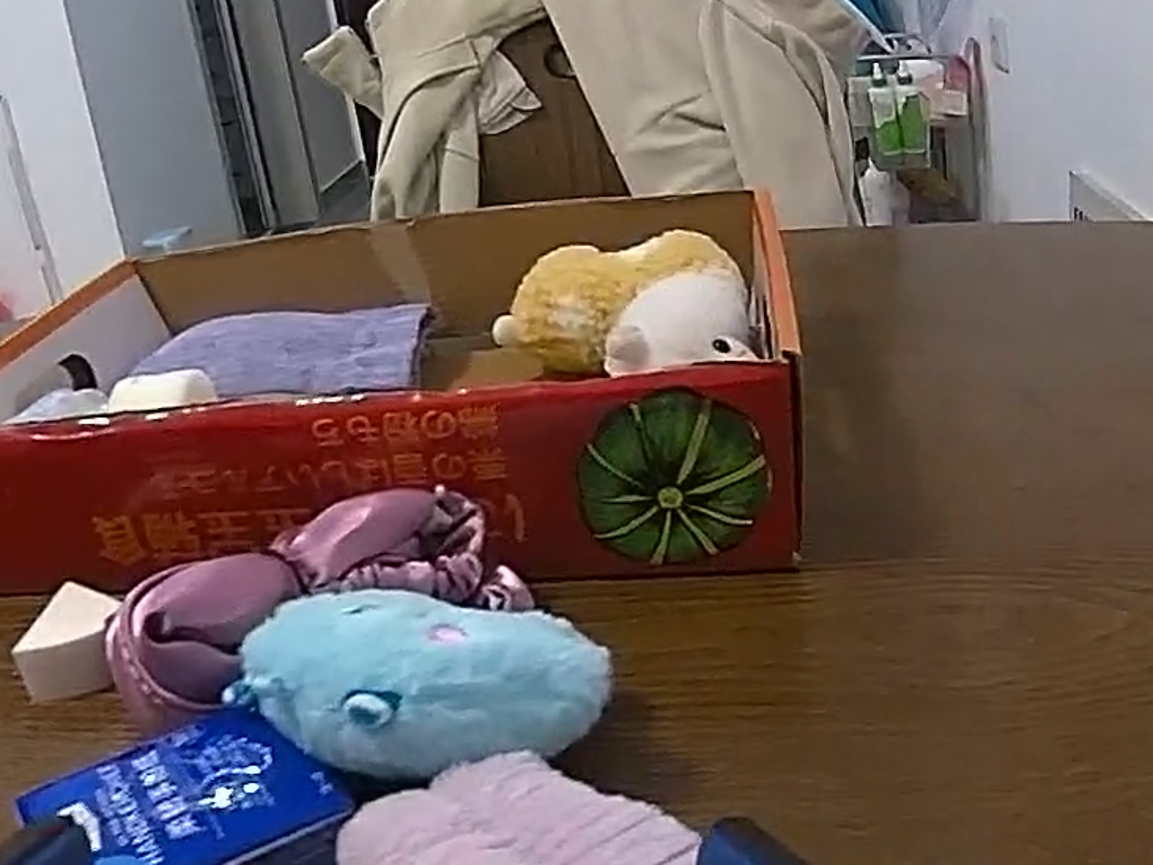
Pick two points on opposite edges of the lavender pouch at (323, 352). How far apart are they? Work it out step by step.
Physical span ~ 13.6 cm
Edges: (142, 362), (423, 347)
Span in pixels = sqrt((423 - 142)**2 + (362 - 347)**2) = 281 px
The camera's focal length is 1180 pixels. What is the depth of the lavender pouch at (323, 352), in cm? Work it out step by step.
Distance = focal length * physical span / span in pixels = 1180 * 13.6 / 281 = 57.1 cm
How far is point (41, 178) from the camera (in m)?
2.867
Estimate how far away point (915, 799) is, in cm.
26.0
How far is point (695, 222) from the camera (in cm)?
51.7
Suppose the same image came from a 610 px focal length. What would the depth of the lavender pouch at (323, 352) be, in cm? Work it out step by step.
Distance = focal length * physical span / span in pixels = 610 * 13.6 / 281 = 29.5 cm
